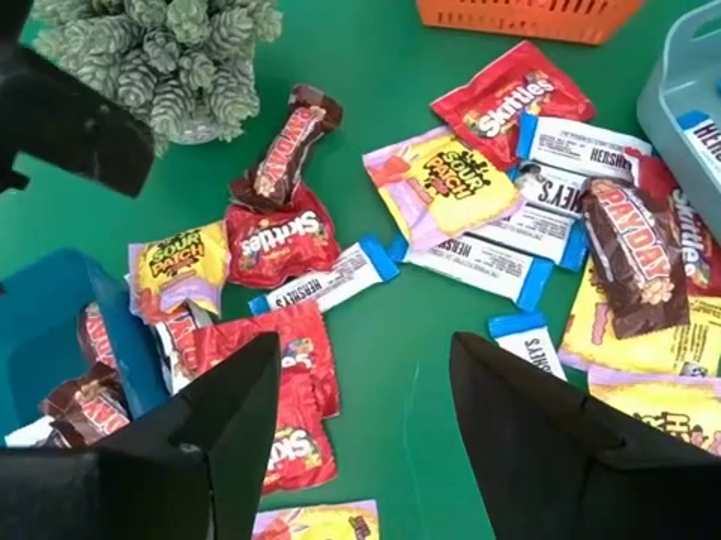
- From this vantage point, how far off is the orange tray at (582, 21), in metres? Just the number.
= 0.307
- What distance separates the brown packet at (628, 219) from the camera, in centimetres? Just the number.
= 26.4
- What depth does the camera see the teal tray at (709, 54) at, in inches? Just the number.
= 11.7
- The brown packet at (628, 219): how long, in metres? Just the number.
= 0.086
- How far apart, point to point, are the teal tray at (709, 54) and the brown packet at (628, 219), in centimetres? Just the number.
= 13.3
